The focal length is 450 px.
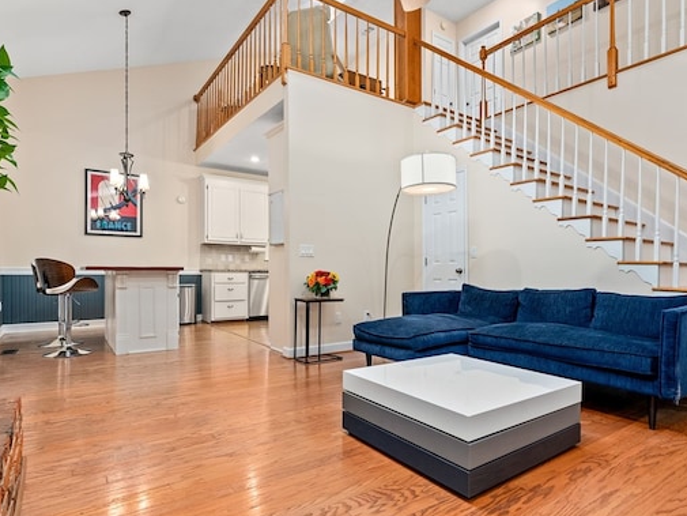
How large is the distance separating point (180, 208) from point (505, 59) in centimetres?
567

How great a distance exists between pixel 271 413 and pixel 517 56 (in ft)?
19.4

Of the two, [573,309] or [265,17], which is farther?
[265,17]

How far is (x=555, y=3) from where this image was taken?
595 centimetres

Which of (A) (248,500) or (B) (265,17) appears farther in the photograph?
(B) (265,17)

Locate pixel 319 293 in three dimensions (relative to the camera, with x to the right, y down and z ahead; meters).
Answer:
(-0.24, 0.36, 4.62)

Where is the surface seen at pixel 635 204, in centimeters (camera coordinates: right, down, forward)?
(279, -51, 416)

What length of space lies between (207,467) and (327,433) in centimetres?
69

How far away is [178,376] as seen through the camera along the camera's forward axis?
13.2ft

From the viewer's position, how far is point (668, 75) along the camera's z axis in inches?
160

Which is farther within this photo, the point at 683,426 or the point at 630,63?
the point at 630,63

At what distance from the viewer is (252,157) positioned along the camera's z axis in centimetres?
734

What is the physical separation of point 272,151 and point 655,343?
164 inches

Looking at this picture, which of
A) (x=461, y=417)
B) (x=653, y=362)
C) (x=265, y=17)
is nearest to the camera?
(x=461, y=417)

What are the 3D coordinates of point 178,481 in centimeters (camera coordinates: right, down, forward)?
(-74, 100, 209)

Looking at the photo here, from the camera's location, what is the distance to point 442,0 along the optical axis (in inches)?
280

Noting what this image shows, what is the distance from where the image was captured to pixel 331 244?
5007 millimetres

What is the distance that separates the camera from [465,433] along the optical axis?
73.2 inches

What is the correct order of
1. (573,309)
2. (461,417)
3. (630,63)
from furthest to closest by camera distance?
(630,63)
(573,309)
(461,417)

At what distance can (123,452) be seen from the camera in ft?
7.93

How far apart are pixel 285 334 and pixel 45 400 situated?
7.07 feet

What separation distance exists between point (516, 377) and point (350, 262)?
289 cm

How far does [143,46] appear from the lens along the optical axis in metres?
6.66
